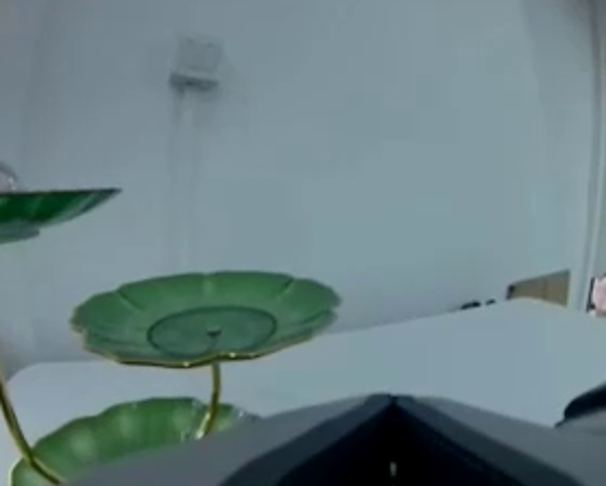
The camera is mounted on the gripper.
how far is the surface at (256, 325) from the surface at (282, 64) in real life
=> From the surface at (282, 64) to the surface at (256, 325) it is 21.4 inches.
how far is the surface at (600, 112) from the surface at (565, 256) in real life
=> From the surface at (565, 256) to the surface at (600, 112) it is 35.4 inches.
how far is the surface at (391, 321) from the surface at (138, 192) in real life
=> From the surface at (138, 192) to the surface at (391, 321) it is 25.5 inches.
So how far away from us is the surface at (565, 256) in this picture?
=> The surface at (565, 256) sits 50.3 inches from the camera.
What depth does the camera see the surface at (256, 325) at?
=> Seen from the camera, the surface at (256, 325) lies at a depth of 10.7 inches.
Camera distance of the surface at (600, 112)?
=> The surface at (600, 112) lies at roughly 50.2 inches from the camera.
